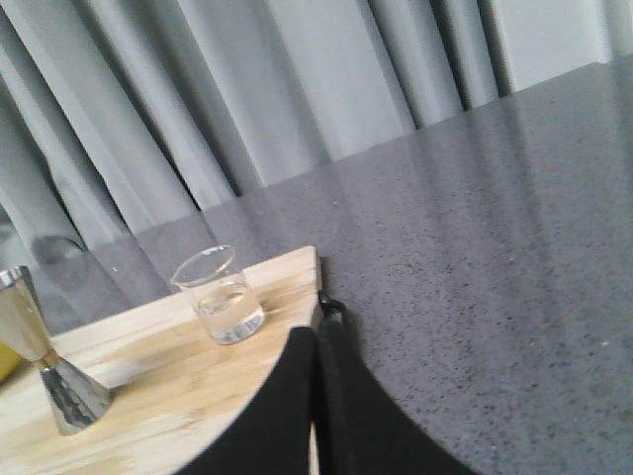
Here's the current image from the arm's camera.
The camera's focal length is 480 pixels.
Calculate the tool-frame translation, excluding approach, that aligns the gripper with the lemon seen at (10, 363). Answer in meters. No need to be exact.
left: 0.28 / down: 0.20
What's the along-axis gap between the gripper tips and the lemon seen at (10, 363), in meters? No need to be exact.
0.28
